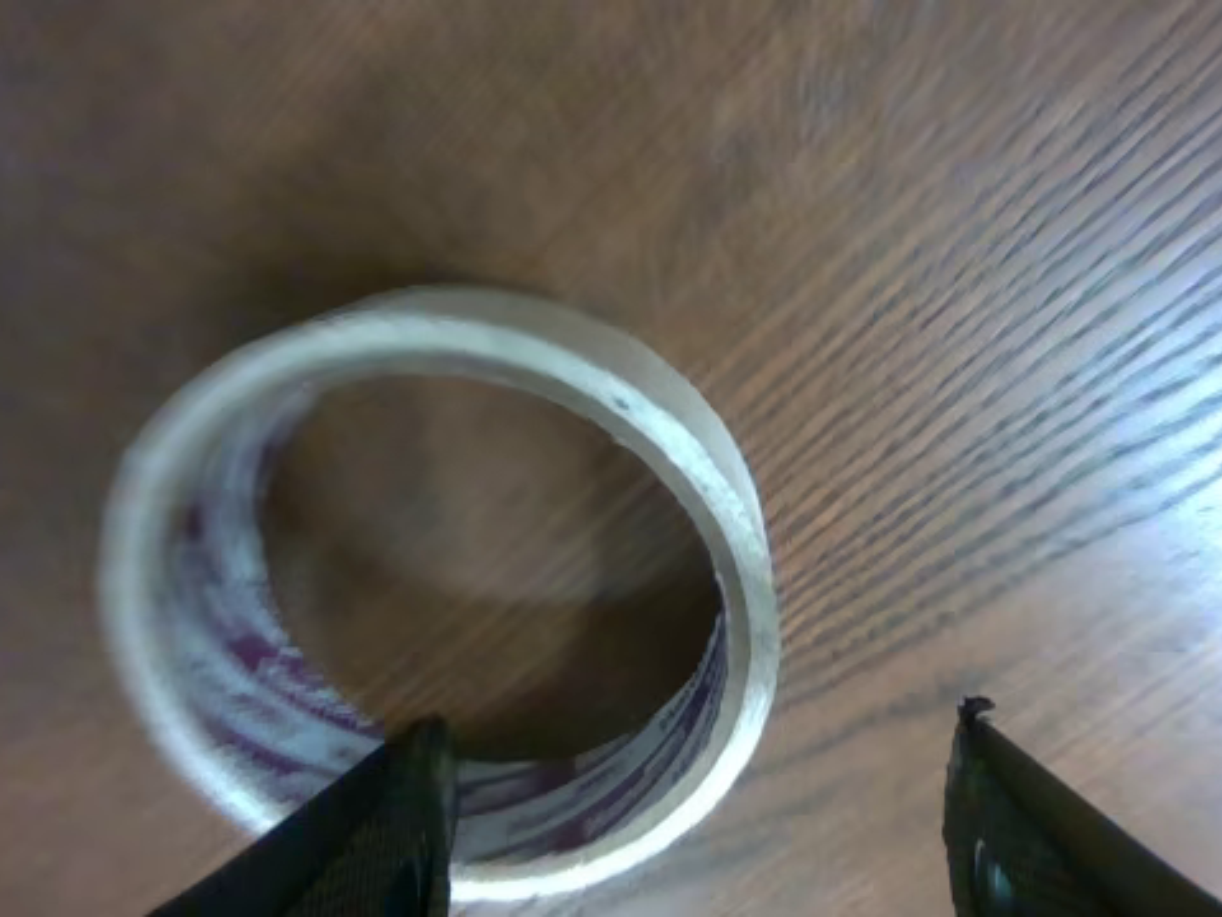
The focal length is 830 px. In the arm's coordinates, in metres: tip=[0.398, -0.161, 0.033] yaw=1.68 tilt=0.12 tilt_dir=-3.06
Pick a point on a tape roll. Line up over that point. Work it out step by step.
Tape roll: pixel (255, 727)
Where the gripper would land: (702, 586)
Offset right in the picture ≈ -0.069 m
Offset up in the picture ≈ -0.018 m
Picture right, in the arm's axes = (cos(yaw), sin(yaw)) = (cos(1.68), sin(1.68)) = (-0.109, 0.994)
Picture up, in the arm's axes = (-sin(yaw), cos(yaw)) = (-0.994, -0.109)
Move = offset right * picture right + offset up * picture up = -0.069 * (-0.109, 0.994) + (-0.018) * (-0.994, -0.109) = (0.025, -0.067) m
Target = tip + move = (0.398, -0.161) + (0.025, -0.067) = (0.423, -0.228) m
Length of the move = sqrt(0.025^2 + (-0.067)^2) = 0.072 m
Already lined up (within 0.02 m)? 0.072 >= 0.02, so no
